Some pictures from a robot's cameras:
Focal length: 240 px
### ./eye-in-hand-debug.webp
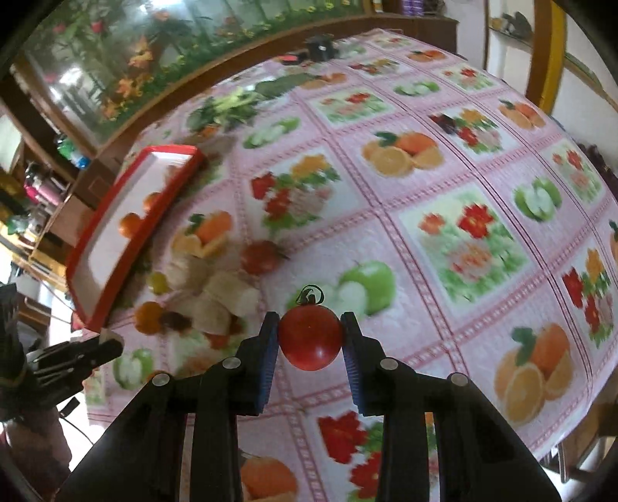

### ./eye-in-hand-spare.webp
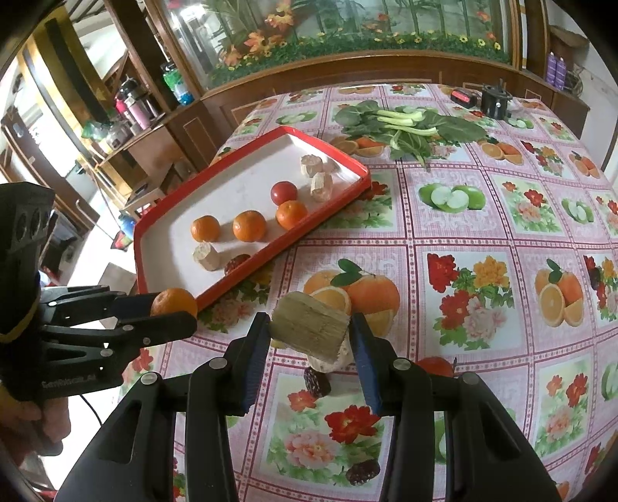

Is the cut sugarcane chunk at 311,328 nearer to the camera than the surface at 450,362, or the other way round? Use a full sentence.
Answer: From the camera's viewpoint, the closer of the surface at 450,362 and the cut sugarcane chunk at 311,328 is the cut sugarcane chunk at 311,328.
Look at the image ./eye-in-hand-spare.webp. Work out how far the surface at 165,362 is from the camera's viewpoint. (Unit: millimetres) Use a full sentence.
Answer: The image puts the surface at 165,362 at a depth of 208 mm.
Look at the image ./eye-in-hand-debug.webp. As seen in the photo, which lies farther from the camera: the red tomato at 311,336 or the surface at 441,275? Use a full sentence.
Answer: Of the two, the red tomato at 311,336 and the surface at 441,275, the farther is the surface at 441,275.
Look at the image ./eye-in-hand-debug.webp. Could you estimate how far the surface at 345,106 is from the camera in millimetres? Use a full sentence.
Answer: The surface at 345,106 has a depth from the camera of 280 mm.
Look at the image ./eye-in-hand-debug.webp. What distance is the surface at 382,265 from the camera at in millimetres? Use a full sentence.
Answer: The camera sees the surface at 382,265 at a depth of 175 mm.
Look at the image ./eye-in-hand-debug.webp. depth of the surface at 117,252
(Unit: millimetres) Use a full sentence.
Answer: The camera sees the surface at 117,252 at a depth of 270 mm.
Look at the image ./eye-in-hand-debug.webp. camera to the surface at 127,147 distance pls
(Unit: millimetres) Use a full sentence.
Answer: From the lens, the surface at 127,147 is about 946 mm away.
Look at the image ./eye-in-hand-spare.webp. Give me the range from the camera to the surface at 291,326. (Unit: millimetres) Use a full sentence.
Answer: By my estimate, the surface at 291,326 is 111 mm from the camera.
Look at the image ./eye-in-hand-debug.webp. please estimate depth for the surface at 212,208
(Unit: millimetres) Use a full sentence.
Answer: The surface at 212,208 has a depth from the camera of 256 mm.
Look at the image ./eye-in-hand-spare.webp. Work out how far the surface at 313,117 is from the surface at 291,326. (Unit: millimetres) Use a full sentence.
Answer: The actual distance between the surface at 313,117 and the surface at 291,326 is close to 425 mm.
